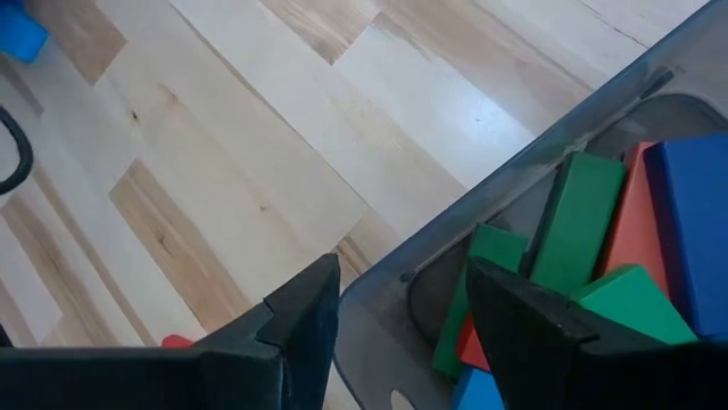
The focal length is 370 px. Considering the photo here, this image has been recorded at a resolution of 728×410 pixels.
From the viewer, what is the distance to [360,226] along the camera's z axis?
21.2cm

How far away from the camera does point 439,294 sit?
0.196 meters

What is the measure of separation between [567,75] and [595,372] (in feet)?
0.574

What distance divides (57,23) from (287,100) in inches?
8.87

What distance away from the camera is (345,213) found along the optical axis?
0.215m

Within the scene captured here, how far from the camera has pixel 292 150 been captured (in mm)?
228

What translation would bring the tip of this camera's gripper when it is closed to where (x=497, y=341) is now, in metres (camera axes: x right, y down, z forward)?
(0.019, 0.012, -0.025)

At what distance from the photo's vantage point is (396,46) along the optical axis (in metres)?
0.213

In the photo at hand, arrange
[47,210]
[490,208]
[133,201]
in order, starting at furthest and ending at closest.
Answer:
[47,210] → [133,201] → [490,208]

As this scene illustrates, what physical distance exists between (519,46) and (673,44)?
0.068 m

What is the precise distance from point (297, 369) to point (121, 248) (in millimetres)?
252

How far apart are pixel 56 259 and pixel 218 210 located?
148 mm

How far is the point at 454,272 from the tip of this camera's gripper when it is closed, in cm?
9.3

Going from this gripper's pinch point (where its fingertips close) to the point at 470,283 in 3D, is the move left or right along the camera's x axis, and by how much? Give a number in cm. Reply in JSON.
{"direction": "right", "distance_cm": 1.7}

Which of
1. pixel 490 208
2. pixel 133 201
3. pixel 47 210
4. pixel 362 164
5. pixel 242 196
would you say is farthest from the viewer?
pixel 47 210

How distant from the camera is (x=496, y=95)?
0.196 meters

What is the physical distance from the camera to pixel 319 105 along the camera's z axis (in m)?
0.225

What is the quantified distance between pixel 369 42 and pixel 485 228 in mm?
129

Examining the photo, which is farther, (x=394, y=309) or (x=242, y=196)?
(x=242, y=196)

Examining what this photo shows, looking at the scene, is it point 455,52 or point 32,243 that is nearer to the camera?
point 455,52

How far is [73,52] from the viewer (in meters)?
0.288

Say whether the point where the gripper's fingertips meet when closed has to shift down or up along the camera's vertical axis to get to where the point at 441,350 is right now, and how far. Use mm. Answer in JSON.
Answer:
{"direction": "down", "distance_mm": 49}

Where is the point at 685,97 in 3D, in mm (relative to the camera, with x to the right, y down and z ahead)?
(148, -52, 171)

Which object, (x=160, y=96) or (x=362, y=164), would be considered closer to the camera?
(x=362, y=164)

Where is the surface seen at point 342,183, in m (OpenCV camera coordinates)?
(-0.015, -0.014, 0.217)

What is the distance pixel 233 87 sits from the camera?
0.799 ft

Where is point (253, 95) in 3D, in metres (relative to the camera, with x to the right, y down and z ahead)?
(-0.075, -0.073, 0.239)
